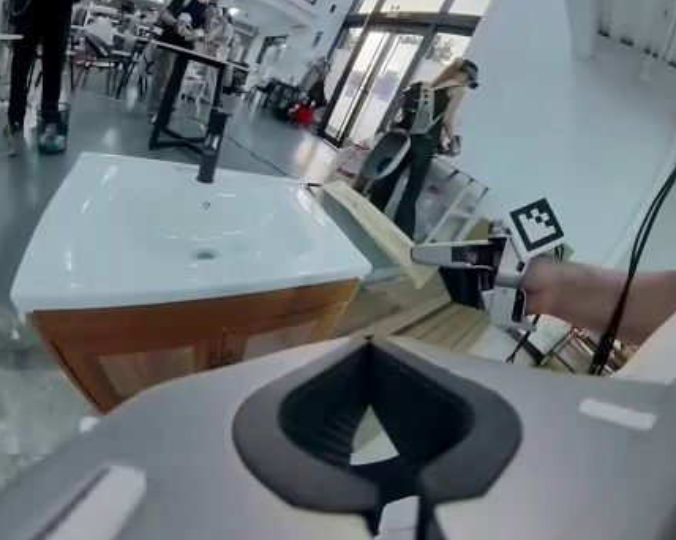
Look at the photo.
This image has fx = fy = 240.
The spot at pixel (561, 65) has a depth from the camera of 1.082 metres.
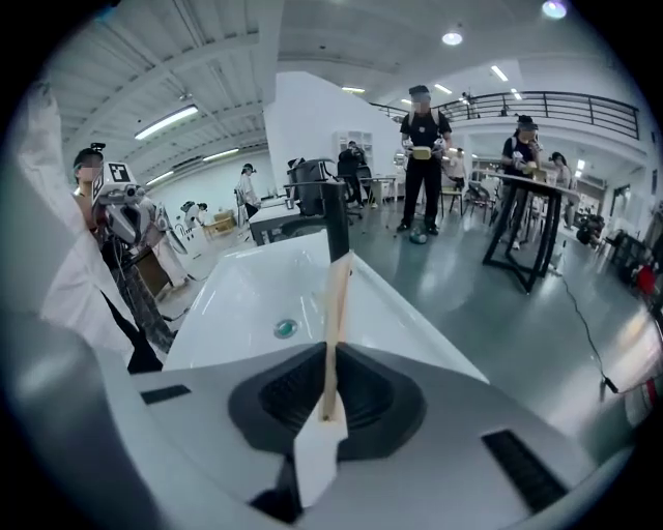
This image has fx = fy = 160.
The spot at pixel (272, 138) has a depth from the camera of 2.341 metres.
